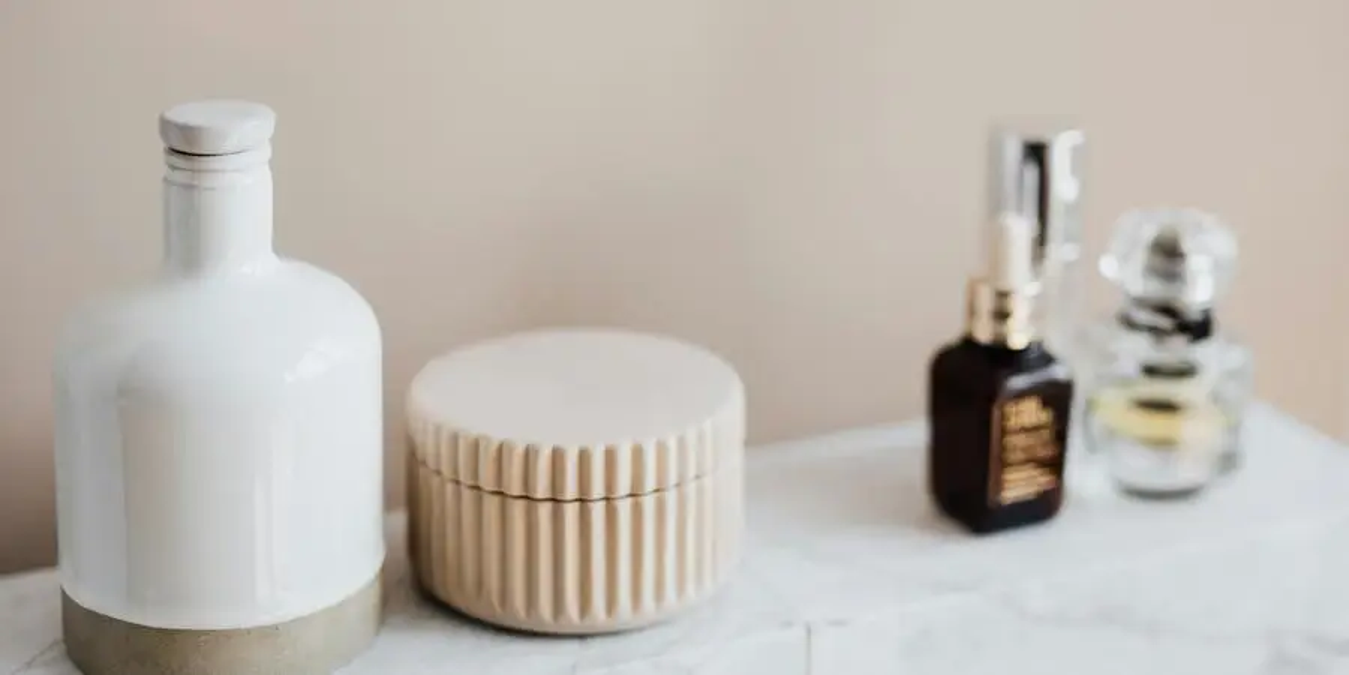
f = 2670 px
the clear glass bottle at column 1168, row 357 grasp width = 5.4 cm
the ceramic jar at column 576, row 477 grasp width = 10.0 cm
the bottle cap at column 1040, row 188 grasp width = 3.2 cm
